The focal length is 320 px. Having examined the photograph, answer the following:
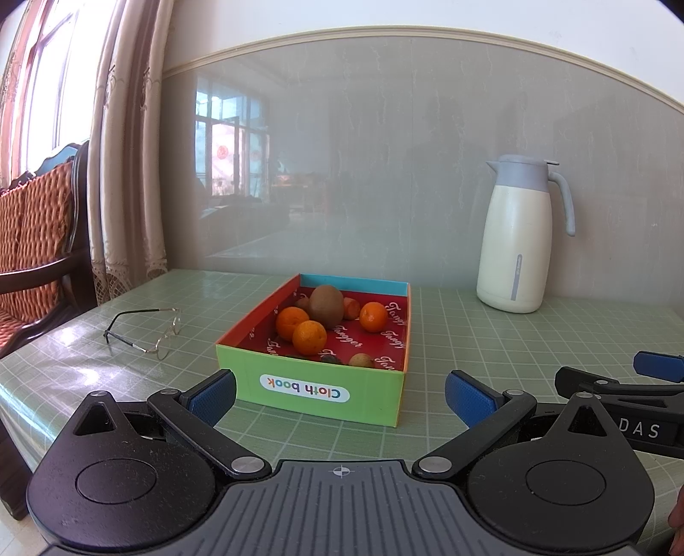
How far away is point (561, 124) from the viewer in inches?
18.23

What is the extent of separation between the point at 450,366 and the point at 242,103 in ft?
2.193

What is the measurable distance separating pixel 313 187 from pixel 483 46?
47.9cm

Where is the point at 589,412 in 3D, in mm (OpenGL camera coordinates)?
(75, -35, -70)

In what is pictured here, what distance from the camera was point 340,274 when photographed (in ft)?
2.208

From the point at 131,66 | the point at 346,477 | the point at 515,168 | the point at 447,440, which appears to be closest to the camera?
the point at 346,477

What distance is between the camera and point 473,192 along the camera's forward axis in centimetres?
56.1

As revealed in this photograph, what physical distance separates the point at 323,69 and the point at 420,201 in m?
0.346

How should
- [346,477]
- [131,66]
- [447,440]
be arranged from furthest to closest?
[131,66] > [447,440] > [346,477]

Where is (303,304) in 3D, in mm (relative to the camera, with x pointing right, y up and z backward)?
(-53, -12, -440)

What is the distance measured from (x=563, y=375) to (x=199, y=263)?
2.548 ft

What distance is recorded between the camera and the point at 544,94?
45.2 centimetres

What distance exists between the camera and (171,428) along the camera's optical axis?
0.072 metres

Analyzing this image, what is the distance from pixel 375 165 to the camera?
0.587m

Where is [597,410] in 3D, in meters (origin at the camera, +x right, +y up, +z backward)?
(0.077, -0.034, -0.068)

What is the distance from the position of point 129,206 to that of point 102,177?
0.359 ft

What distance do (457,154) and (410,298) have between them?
0.345 metres

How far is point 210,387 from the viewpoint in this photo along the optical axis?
106 millimetres

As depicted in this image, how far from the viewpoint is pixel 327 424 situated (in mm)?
255

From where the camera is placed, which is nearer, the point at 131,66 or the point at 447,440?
the point at 447,440

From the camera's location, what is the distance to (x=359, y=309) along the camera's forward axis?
45.9cm

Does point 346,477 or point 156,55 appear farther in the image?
point 156,55
